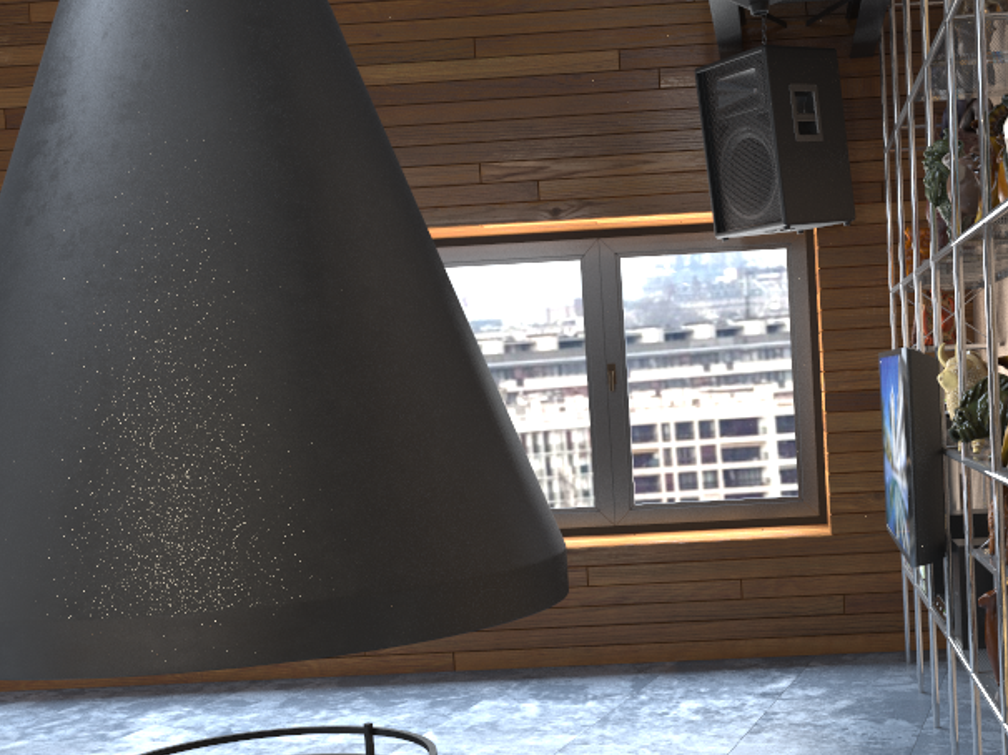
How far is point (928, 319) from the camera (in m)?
5.850
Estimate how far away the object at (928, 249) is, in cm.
566.1
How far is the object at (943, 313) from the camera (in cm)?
570.8
